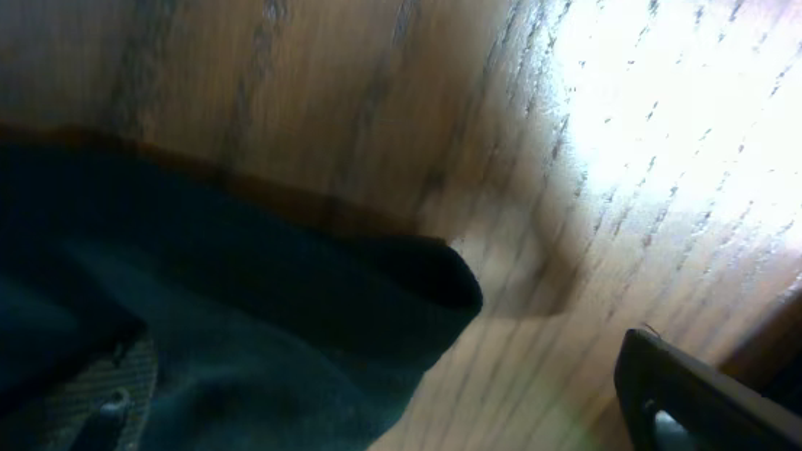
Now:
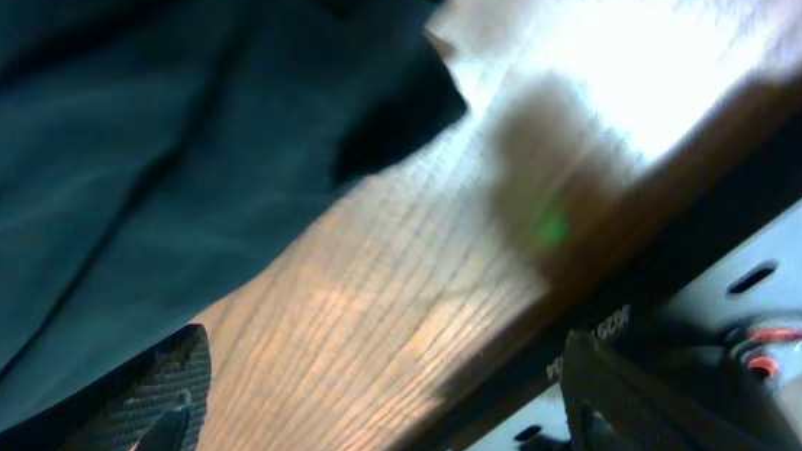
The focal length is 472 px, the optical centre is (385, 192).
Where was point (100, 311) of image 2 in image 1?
out of view
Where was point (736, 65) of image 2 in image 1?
[761, 292]
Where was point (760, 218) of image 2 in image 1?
moved
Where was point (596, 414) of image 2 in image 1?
on the gripper
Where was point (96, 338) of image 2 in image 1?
out of view
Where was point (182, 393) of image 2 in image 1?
on the gripper
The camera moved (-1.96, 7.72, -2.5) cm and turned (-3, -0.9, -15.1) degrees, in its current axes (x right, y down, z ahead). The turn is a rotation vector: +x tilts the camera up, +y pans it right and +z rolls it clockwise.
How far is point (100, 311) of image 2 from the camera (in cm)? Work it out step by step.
Same point in image 1: out of view, so can't triangulate
Depth by eye: about 20.8 cm
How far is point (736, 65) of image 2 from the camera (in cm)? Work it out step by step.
Same point in image 1: (761, 292)
Lens distortion: small
Without the rotation = (761, 292) rotated by (3, 0.9, 15.1) degrees = (731, 363)
Parallax in y = 363 - 65 = 298 px
Pixels from centre = 363 - 192 = 171 px
Depth = (focal length * move down - pixels from centre * move ahead) / parallax = (472 * 7.72 - 171 * (-2.5)) / 298 = (3643.84 - (-427.5)) / 298 = 4071.34 / 298 = 13.7 cm
